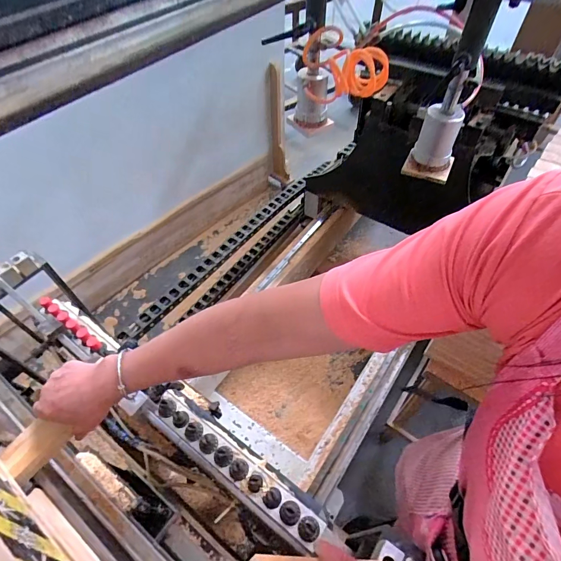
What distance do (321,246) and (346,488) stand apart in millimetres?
963

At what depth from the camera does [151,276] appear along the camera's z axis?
170.8cm

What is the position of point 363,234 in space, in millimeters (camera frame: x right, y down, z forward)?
(437, -243, 1872)

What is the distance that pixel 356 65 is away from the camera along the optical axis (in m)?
0.756

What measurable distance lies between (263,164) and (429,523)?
6.337ft

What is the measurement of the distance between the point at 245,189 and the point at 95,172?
776 millimetres

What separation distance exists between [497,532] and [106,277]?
168.9cm

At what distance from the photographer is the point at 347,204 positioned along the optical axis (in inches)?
64.67

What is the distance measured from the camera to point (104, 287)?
1.639 meters

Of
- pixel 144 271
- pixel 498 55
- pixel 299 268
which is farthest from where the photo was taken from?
pixel 144 271

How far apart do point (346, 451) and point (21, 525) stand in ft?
2.860

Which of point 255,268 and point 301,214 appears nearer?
point 255,268

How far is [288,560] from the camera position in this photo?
1.071 ft

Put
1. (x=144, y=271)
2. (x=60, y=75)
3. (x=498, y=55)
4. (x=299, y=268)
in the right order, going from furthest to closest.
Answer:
(x=144, y=271) > (x=299, y=268) > (x=498, y=55) > (x=60, y=75)

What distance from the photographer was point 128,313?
1621mm

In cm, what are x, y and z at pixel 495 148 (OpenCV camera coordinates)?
(74.8, -45.9, 123.4)

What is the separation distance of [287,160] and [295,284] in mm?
2083

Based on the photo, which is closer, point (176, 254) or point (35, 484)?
point (35, 484)

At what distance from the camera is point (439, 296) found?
0.868 feet

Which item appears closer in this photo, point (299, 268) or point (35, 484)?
point (35, 484)

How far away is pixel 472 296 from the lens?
245 mm

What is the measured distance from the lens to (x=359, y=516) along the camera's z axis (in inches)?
45.63

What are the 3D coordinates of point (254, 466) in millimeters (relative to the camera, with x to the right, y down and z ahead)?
(-41, 287, 548)
